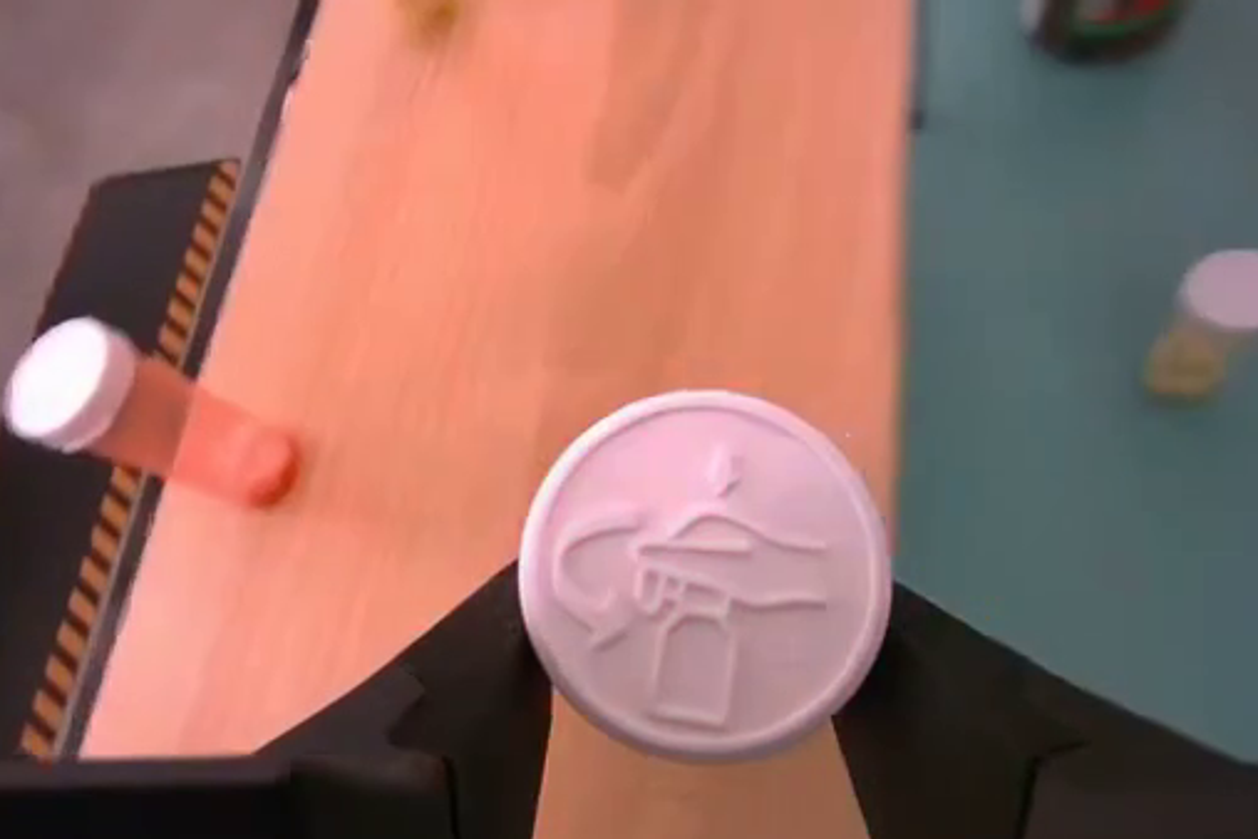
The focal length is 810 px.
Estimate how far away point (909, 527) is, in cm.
29.9
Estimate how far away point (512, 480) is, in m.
0.191
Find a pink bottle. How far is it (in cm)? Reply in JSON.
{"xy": [150, 428], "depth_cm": 17.1}
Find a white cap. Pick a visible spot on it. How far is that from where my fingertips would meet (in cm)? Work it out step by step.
Where the fingertips would meet: at (689, 595), depth ≈ 11.0 cm
White cap: at (705, 604), depth ≈ 8.1 cm
Ahead = object depth − fingertip depth = 8.1 − 11.0 = -2.9 cm
Right of the fingertips ≈ -0.1 cm
Down from the fingertips ≈ -0.4 cm
Straight-line distance = √(ahead² + right² + down²) = √((-2.9)² + (-0.1)² + (-0.4)²) = 2.9 cm
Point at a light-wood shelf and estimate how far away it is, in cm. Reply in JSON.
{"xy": [559, 224], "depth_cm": 21.1}
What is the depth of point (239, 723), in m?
0.194
